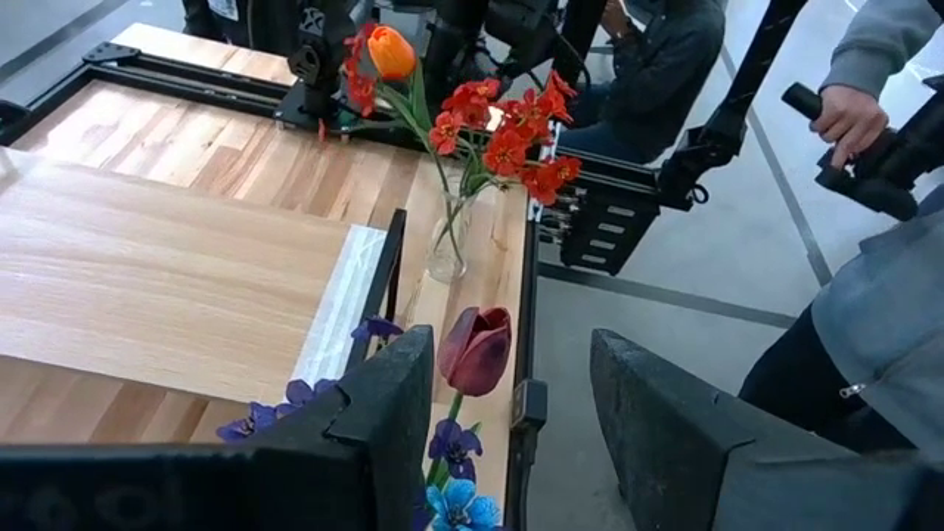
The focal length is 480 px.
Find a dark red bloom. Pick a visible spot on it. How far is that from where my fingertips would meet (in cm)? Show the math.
Where the fingertips would meet: at (519, 352), depth ≈ 11.0 cm
Dark red bloom: at (506, 149), depth ≈ 40.8 cm
Ahead = object depth − fingertip depth = 40.8 − 11.0 = 29.8 cm
Right of the fingertips ≈ 1.7 cm
Down from the fingertips ≈ -12.1 cm
Distance = √(ahead² + right² + down²) = √(29.8² + 1.7² + (-12.1)²) = 32.2 cm
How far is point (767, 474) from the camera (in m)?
0.054
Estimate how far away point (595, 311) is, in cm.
177.2
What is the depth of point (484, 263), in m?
0.672
